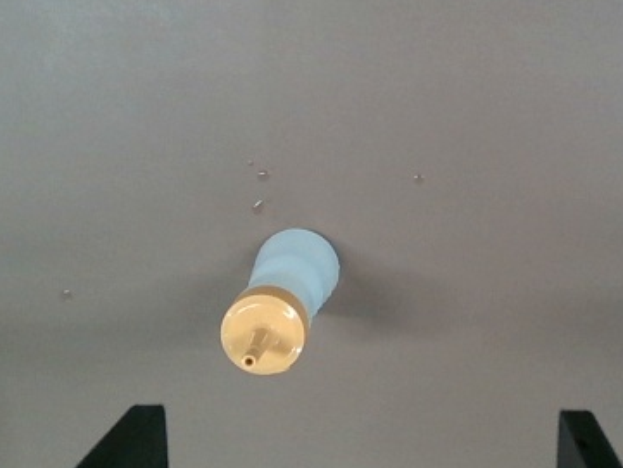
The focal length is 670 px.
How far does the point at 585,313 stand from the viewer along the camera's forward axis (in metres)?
0.557

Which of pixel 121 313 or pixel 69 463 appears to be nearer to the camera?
pixel 121 313

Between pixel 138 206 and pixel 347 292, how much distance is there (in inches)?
7.62

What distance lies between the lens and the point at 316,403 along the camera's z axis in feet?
2.017

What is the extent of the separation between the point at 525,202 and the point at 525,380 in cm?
16.0

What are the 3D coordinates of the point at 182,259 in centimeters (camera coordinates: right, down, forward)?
(-11.0, 2.1, 60.4)

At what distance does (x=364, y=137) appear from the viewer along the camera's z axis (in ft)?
1.818

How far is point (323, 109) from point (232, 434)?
30.4 centimetres

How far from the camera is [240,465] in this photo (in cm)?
64.0

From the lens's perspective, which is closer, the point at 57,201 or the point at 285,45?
the point at 285,45

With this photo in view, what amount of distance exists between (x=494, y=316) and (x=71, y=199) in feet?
1.241

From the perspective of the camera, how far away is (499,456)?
59.9cm

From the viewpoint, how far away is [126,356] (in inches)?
24.91

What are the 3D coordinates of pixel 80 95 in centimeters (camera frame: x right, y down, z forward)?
(-19.2, -11.7, 58.6)

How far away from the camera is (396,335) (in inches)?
23.18

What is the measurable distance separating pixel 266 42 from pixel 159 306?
24.8cm

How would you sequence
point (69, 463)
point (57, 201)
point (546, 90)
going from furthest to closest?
point (69, 463)
point (57, 201)
point (546, 90)

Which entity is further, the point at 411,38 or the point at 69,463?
the point at 69,463

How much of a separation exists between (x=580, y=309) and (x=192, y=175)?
1.157ft

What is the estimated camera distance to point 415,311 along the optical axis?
1.907 ft

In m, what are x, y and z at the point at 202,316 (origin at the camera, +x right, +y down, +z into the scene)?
(-0.093, 0.071, 0.613)

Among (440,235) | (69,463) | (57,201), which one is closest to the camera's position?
(440,235)

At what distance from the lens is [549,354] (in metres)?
0.570
